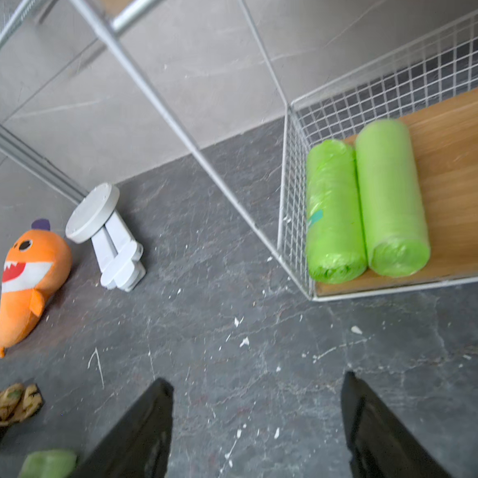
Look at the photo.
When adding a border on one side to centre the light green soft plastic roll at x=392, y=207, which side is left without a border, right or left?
Left
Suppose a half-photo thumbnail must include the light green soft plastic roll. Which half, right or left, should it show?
Right
